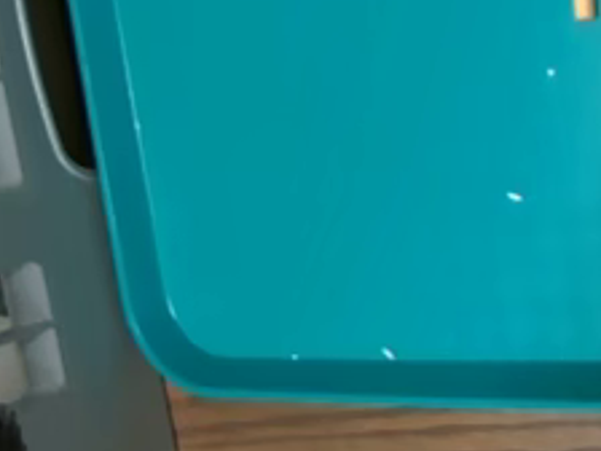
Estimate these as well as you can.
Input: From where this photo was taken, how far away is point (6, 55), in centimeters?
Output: about 41.7 cm
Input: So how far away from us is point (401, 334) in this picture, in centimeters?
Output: about 37.9 cm
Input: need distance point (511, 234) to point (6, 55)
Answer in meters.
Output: about 0.244 m
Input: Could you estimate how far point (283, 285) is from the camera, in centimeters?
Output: about 41.3 cm
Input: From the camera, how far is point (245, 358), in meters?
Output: about 0.436 m
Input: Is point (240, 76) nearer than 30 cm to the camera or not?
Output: no
